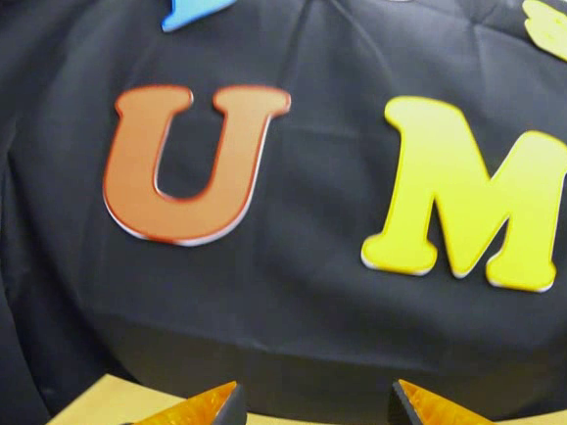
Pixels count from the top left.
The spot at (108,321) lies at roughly four hundred sixty-three millimetres from the camera.
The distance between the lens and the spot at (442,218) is four hundred ten millimetres.
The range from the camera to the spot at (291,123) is four hundred fifty-eight millimetres.
